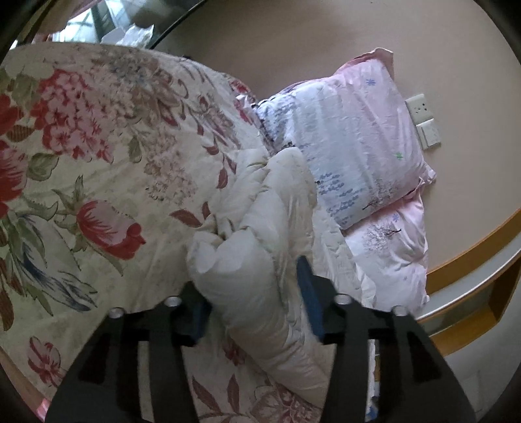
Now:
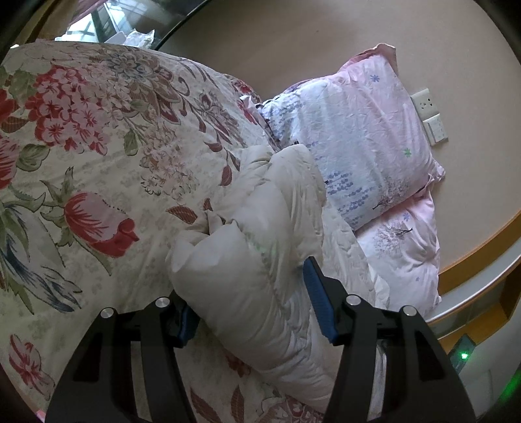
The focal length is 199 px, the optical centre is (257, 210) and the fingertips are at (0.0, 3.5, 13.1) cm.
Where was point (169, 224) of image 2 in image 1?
[172, 227]
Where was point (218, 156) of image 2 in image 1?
[215, 159]
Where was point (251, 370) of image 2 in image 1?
[245, 360]
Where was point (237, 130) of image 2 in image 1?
[233, 131]
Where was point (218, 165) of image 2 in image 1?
[215, 168]
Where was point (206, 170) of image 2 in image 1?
[204, 173]
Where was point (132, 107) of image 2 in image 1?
[135, 114]
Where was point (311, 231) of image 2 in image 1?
[303, 234]
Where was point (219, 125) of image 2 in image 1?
[216, 128]
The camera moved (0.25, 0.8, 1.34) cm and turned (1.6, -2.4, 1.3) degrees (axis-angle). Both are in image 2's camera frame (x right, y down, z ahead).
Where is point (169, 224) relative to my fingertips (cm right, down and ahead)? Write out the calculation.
Same point in image 1: (172, 227)
Lens distortion: small
Corrected for the turn = (172, 227) rotated by (-1.6, 2.4, -1.3) degrees = (182, 234)
Disparity in x = 182 - 169 = 13 px
Pixels from centre = 182 - 257 = -75 px
Depth = (focal length · move right - pixels from centre · move ahead) / disparity = (199 · 0.25 - (-75) · 1.34) / 13 = (49.75 - (-100.5)) / 13 = 150.25 / 13 = 11.6 cm
Right of the camera ≈ -5.5 cm
Down from the camera ≈ 0.9 cm
From the fingertips = (right, down, depth) - fingertips = (-5.5, 0.9, 11.6) - (0.0, 3.5, 13.1) = (-5.5, -2.6, -1.5) cm
Between the fingers? no
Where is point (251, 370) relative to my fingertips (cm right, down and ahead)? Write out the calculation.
Same point in image 1: (245, 360)
Lens distortion: too large to triangulate
Depth by eye ≈ 11.3 cm
Right of the camera ≈ -0.5 cm
Down from the camera ≈ 11.9 cm
From the fingertips = (right, down, depth) - fingertips = (-0.5, 11.9, 11.3) - (0.0, 3.5, 13.1) = (-0.5, 8.4, -1.8) cm
Between the fingers? no
